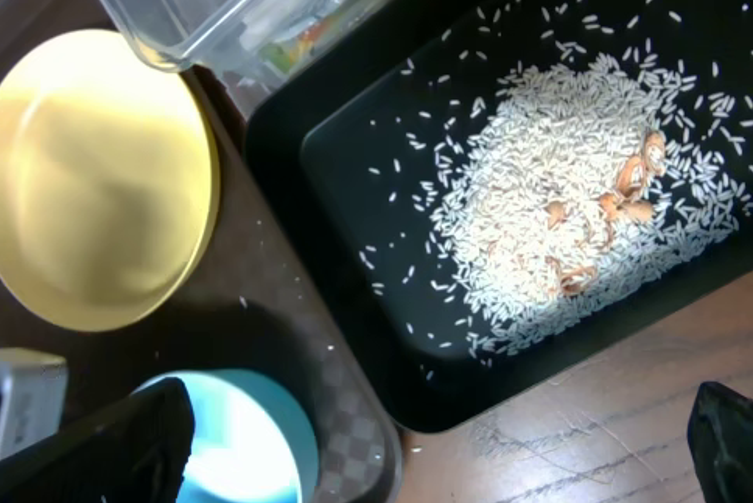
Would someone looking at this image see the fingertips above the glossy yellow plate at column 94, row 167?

no

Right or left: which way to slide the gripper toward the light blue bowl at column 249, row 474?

left

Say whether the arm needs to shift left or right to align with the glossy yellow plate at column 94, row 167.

left

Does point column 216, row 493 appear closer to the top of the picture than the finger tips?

no

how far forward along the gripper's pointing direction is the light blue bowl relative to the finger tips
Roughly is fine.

approx. 14 centimetres

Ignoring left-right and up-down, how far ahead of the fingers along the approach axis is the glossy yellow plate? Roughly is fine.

approx. 24 centimetres

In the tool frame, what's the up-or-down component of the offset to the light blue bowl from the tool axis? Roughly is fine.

down 18 centimetres

